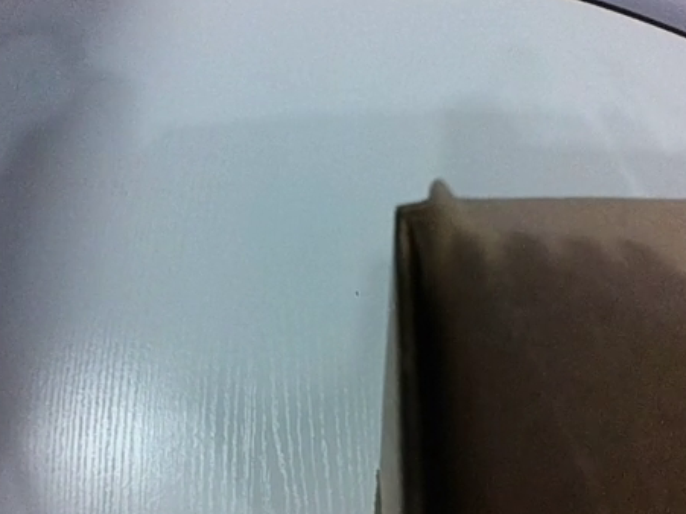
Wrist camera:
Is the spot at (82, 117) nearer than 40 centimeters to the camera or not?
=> Yes.
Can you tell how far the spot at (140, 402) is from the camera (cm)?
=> Roughly 22.7 centimeters.
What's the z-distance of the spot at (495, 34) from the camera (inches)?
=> Roughly 14.1 inches.
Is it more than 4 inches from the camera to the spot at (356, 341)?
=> Yes.
